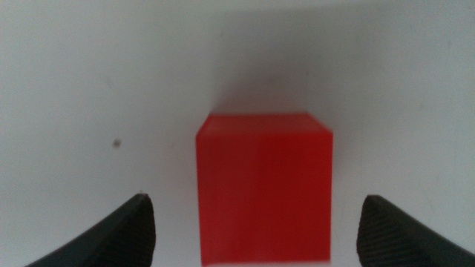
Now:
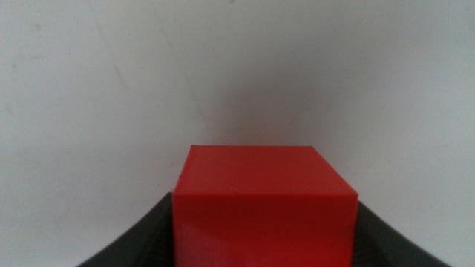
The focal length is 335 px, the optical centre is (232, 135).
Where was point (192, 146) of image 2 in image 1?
moved
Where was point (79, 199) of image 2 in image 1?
out of view
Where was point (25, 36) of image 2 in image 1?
out of view
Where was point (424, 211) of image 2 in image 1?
[55, 190]
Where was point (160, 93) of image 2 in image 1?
out of view
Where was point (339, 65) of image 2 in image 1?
out of view
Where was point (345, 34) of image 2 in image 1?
out of view
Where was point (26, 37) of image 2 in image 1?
out of view
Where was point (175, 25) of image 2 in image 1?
out of view
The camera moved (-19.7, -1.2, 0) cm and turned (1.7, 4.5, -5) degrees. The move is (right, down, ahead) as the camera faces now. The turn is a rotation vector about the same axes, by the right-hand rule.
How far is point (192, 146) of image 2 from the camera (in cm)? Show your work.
In image 1: it moved, so can't triangulate
Depth by eye ≈ 14.6 cm
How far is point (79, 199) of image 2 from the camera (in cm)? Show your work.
In image 1: out of view, so can't triangulate
Depth by eye ≈ 15.0 cm
